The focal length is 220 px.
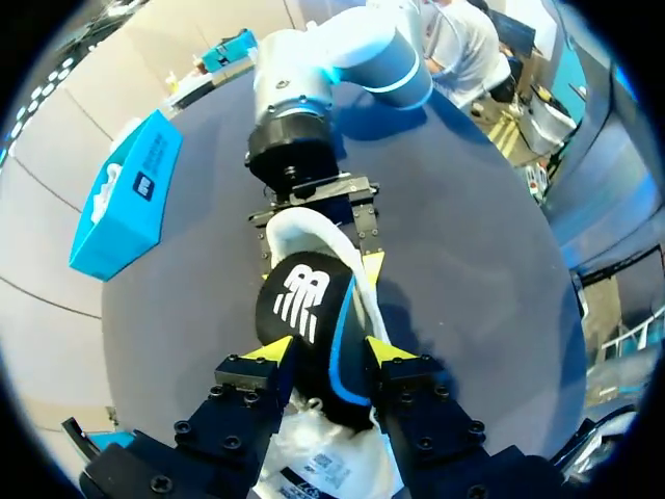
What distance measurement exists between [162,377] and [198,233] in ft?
0.85

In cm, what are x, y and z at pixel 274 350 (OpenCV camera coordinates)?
(-2.7, 4.7, 9.7)

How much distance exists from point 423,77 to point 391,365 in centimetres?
32.6

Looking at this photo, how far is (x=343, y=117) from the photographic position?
1.121 ft

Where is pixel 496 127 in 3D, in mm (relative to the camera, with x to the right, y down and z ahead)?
(1355, -1043, 1188)

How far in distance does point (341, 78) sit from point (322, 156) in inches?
6.53

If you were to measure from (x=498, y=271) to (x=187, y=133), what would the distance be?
2.547ft

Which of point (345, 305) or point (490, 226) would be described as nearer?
point (345, 305)

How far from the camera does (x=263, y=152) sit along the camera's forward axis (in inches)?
5.53

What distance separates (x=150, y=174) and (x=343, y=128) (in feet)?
1.34

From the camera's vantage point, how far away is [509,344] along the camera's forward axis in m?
0.18

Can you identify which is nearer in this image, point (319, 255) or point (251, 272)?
point (319, 255)

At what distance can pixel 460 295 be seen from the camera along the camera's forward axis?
0.690 feet

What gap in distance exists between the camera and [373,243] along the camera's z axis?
19.4 cm

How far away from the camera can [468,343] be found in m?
0.19

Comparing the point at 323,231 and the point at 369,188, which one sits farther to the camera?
the point at 369,188

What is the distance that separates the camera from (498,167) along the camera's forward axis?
0.25 m

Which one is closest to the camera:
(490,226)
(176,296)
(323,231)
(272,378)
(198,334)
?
(272,378)

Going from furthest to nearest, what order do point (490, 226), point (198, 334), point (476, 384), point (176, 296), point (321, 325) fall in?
1. point (176, 296)
2. point (198, 334)
3. point (490, 226)
4. point (476, 384)
5. point (321, 325)

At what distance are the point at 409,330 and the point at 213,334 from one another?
0.24 metres

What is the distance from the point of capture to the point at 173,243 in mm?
324

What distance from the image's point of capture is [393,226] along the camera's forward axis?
0.25 metres

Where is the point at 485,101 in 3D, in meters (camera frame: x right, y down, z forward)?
(1.475, -1.459, 1.306)
